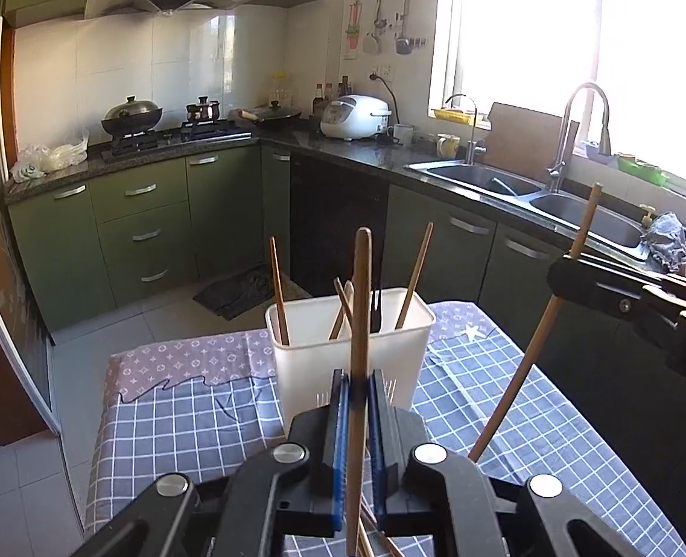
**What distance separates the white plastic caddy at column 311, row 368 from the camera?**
Roughly 29.8 centimetres.

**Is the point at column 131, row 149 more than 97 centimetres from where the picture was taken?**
yes

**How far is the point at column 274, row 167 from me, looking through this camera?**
About 171.4 centimetres.

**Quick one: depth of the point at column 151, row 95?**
169.9 centimetres or so.

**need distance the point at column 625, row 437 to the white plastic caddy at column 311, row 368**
Roughly 94.4 centimetres.

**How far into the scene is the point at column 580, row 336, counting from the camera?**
It's 78.5 centimetres away.

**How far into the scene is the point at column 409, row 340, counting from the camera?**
Looks like 31.5 centimetres.

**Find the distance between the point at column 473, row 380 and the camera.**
47.0 centimetres, roughly.

